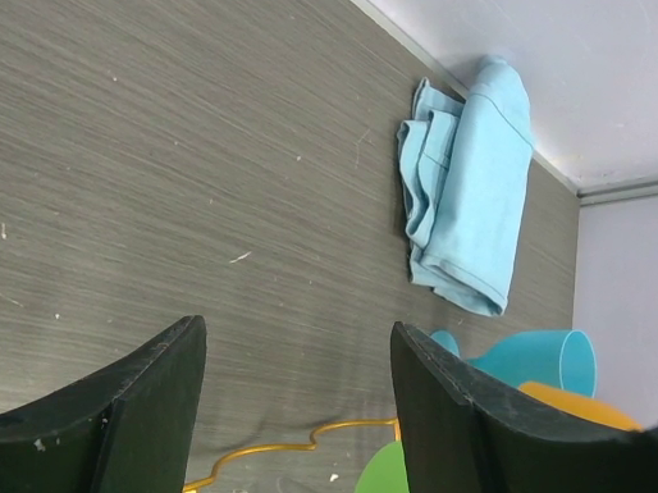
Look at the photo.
Point (158, 374) — depth? Measure in centimeters.
9.7 cm
I'd like to know the distance between point (373, 149) and point (188, 76). Measure in centimeters.
22.9 cm
How far from the camera would you say point (188, 76) is? Measure in centimeters.
43.2 cm
I'd like to know the distance between point (606, 342) and point (657, 192). Measure in centimeters.
27.8 cm
